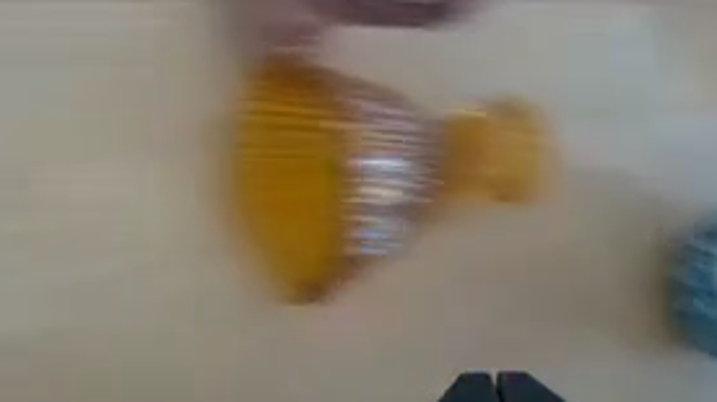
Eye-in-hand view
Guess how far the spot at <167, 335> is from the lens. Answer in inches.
Approx. 10.0 inches.
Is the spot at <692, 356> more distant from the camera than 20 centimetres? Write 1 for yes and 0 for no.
1
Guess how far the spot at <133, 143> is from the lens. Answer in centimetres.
Approx. 25.7 centimetres.
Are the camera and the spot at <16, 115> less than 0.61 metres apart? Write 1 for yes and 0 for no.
1
